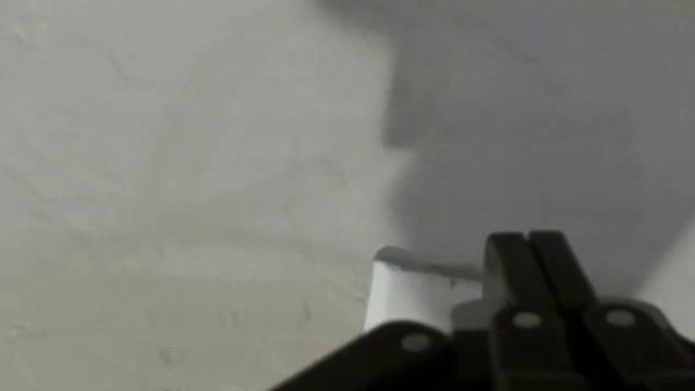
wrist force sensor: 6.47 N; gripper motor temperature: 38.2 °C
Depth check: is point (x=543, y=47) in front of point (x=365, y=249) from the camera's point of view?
no
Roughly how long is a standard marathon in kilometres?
About 42 km
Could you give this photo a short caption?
Dark gripper over a pale surface
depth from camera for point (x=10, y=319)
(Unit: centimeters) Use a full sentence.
Point (x=10, y=319) is at a depth of 20.6 centimeters.
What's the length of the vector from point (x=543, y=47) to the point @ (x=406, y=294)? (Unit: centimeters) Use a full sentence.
The real-world distance between point (x=543, y=47) and the point @ (x=406, y=294) is approximately 10.2 centimeters.
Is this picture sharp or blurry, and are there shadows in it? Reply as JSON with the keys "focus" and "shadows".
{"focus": "blurry", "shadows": true}
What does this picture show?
A dark robot gripper reaches in from the lower right over a pale, marked surface, with a white object beside its fingers and a large shadow above.
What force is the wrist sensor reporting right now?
6.47 N
